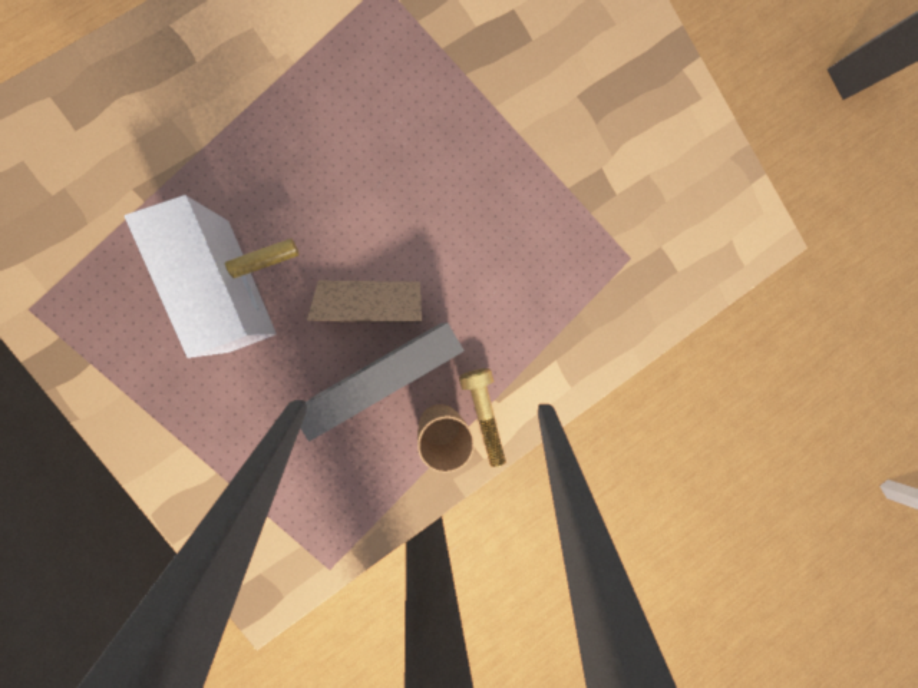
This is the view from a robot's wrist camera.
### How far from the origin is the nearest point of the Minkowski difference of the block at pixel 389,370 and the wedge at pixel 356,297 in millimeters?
13

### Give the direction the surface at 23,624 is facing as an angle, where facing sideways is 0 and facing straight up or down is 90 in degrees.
0

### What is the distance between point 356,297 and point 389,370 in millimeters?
105

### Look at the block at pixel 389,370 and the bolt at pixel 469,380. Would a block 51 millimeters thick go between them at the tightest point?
No.

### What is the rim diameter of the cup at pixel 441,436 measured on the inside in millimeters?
52

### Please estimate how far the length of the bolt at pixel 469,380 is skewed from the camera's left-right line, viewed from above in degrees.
75

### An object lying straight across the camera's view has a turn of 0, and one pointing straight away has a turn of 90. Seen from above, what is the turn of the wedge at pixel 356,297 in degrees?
0

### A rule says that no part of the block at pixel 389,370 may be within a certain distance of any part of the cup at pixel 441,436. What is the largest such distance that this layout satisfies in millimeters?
43

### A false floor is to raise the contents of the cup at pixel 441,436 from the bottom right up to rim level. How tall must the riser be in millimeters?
79

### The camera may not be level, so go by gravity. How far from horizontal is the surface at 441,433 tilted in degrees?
0

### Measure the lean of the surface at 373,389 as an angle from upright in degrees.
90

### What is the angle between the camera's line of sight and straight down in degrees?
7

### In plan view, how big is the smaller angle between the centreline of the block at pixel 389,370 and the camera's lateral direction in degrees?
30

